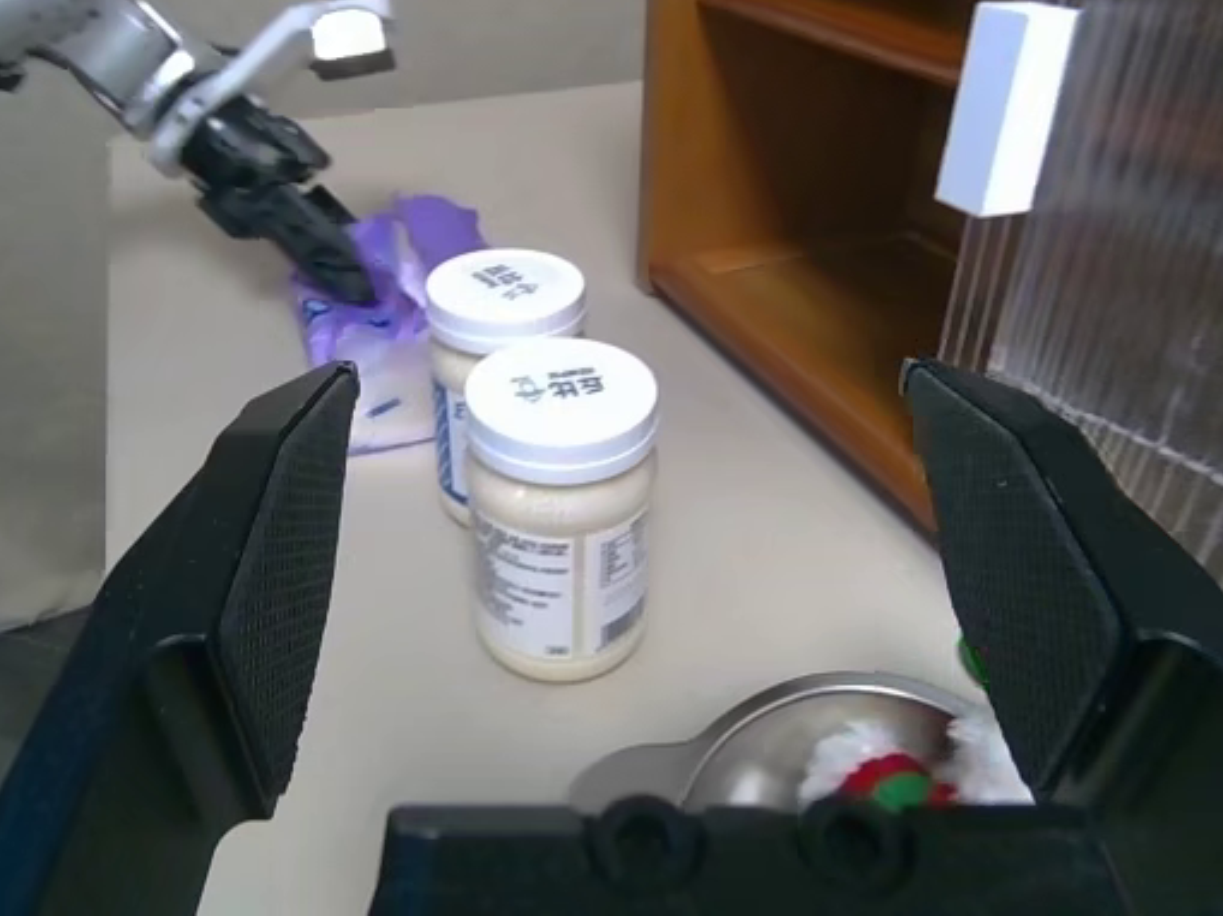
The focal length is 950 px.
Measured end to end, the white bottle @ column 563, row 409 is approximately 96 millimeters.
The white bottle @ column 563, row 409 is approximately 47 millimeters in width.
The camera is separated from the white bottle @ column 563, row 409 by 246 millimeters.
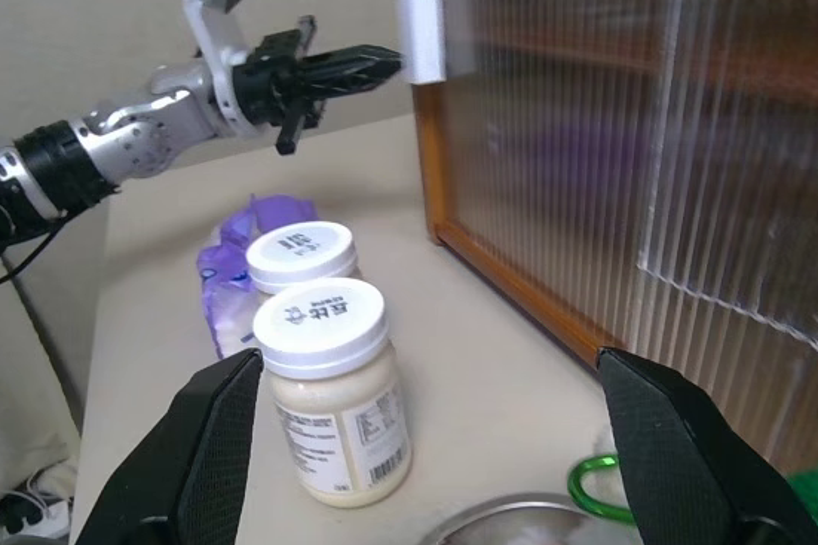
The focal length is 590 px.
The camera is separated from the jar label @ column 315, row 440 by 231 millimeters.
